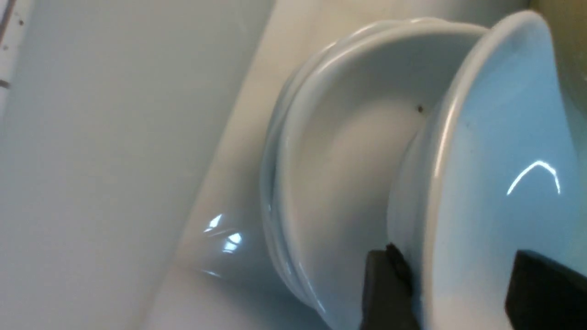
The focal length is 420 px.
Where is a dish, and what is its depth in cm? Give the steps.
Position in the image: (372, 90)
Edges: (298, 275), (407, 25)
Apparent size = √((407 − 298)² + (275 − 25)²) = 273 px
Real size ≈ 10.7 cm
Distance from the camera = focal length × real size ÷ apparent size = 420 × 10.7 ÷ 273 = 16.5 cm
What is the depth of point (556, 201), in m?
0.179
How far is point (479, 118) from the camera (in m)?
0.155
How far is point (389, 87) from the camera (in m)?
0.182
